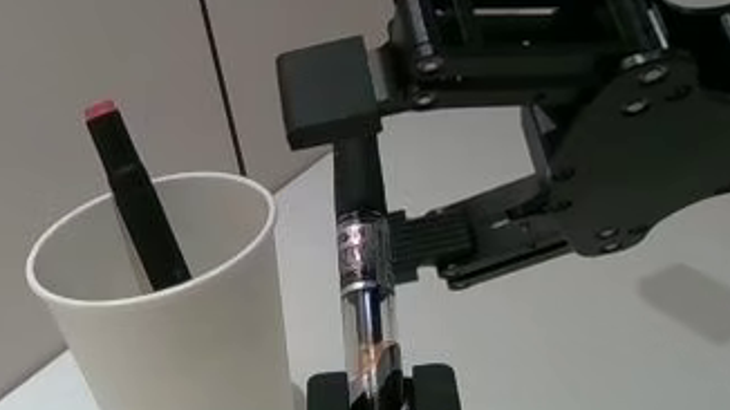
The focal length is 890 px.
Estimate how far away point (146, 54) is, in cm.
47.5
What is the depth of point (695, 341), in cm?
38.8
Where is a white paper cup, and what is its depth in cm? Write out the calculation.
Location: (182, 364)
Edges: (93, 392), (278, 290)
Apparent size = √((278 − 93)² + (392 − 290)²) = 211 px
True size ≈ 7.2 cm
Distance from the camera = focal length × true size / apparent size = 890 × 7.2 / 211 = 30.4 cm
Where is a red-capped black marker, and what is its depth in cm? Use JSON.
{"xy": [128, 178], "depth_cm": 33.2}
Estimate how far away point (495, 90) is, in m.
0.162
